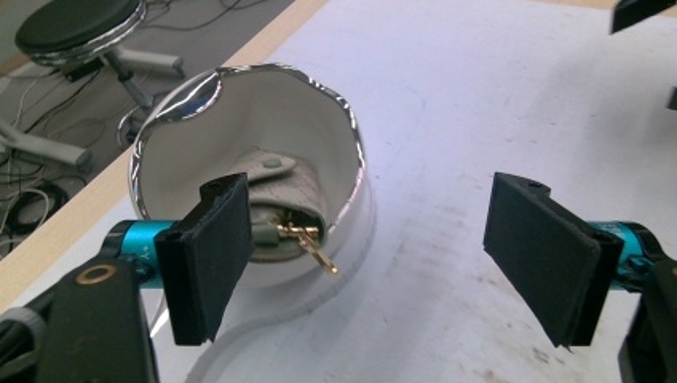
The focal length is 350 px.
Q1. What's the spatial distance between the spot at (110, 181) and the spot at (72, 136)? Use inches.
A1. 55.6 inches

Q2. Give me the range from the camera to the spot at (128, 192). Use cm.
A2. 31.4 centimetres

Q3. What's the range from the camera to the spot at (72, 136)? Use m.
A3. 1.433 metres

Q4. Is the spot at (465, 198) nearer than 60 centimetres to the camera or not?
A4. yes

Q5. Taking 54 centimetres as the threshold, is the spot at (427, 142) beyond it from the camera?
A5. no

